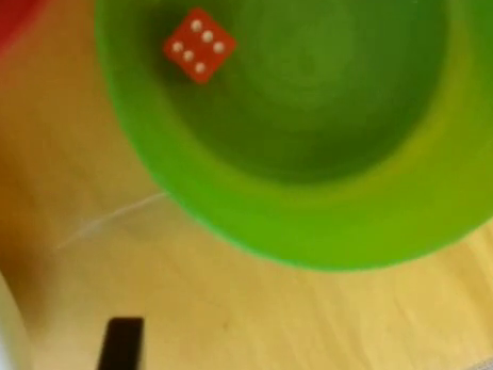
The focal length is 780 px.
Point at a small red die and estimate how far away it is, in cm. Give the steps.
Location: (200, 45)
Edges: (177, 27), (220, 64)
Apparent size = sqrt((220 - 177)^2 + (64 - 27)^2) = 57 px
True size: about 1.5 cm
Distance = focal length * true size / apparent size = 780 * 1.5 / 57 = 20.5 cm
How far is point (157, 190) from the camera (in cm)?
23.0
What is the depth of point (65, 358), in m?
0.237
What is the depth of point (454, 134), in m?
0.227
